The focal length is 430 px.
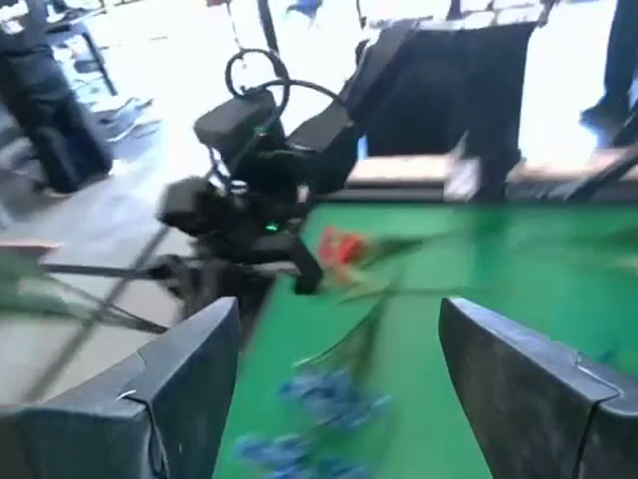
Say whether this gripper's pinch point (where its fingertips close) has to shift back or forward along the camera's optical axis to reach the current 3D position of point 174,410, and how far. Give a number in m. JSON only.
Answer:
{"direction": "back", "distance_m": 0.045}

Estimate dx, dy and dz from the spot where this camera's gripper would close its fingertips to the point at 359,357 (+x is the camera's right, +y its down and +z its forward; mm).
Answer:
(51, 146, 499)

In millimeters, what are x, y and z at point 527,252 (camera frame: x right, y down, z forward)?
(341, 21, 721)

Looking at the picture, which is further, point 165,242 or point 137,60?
point 137,60

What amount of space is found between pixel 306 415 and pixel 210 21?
4.443 meters

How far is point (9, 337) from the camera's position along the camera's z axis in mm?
1938

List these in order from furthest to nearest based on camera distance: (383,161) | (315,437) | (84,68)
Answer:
(84,68) → (383,161) → (315,437)

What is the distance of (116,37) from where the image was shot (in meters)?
4.048

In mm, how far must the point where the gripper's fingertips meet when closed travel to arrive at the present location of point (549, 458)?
54

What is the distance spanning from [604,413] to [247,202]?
13.41 inches

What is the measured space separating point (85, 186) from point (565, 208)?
316.4 cm

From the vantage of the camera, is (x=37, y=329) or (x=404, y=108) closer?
(x=404, y=108)

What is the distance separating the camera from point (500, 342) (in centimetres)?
7.9

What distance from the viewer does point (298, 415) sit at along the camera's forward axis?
0.554 m

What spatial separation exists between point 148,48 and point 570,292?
179.50 inches

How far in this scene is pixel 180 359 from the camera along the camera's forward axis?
0.227 ft

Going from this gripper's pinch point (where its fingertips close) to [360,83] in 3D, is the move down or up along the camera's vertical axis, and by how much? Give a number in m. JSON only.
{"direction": "up", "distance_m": 0.191}

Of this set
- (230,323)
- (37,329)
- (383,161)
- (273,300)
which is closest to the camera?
(230,323)

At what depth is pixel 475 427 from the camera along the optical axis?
88mm

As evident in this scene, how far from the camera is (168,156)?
10.652 ft

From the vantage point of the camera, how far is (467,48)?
0.581 metres

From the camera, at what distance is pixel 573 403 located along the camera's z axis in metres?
0.062

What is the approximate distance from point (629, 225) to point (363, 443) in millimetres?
573

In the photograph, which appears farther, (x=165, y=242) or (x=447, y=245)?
(x=165, y=242)

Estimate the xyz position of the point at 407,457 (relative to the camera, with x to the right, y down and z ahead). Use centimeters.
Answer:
(10.1, 24.9, 49.4)

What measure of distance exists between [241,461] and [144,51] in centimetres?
456.7

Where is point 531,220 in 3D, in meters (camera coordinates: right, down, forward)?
(0.376, -0.034, 0.783)
